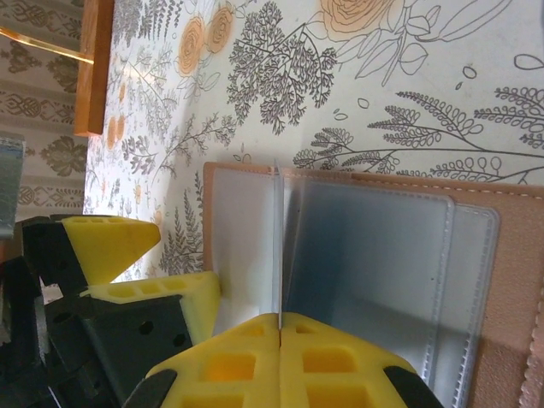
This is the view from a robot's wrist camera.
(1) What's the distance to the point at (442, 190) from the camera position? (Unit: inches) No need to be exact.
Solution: 4 in
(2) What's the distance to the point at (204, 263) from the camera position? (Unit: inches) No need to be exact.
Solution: 8 in
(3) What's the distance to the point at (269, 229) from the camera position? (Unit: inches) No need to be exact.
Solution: 6 in
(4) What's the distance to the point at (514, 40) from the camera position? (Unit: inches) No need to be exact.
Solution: 3 in
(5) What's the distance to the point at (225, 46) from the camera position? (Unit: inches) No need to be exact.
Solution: 8 in
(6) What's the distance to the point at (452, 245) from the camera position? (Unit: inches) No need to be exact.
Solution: 4 in
